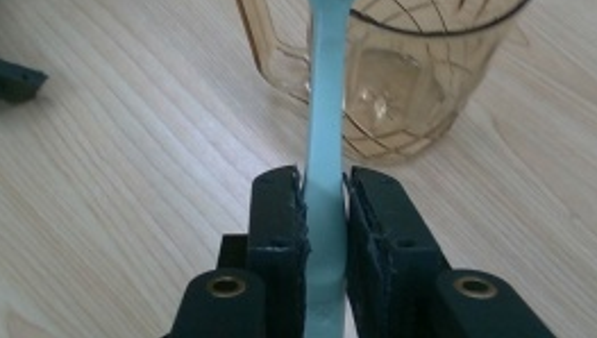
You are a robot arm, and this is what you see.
**At what distance from the camera does the cup at pixel <414, 41> appear (centimeters)? Leave out the unit.**
15.0

**Let me know whether the toothbrush at pixel <325, 144> is farther from the camera than 20 centimeters.**
Nope.

**Where along the depth axis is point <17, 212>, counting from the camera (centimeters)? Leave out the unit.**
23.0

**point <375, 48> further from lens than point <441, 282>**
Yep.

**Need the farther of point <94, 26> and point <146, 193> from the camera.**
point <94, 26>

**Do you think point <548, 171> or point <23, 32> is closer to the camera?**
point <548, 171>

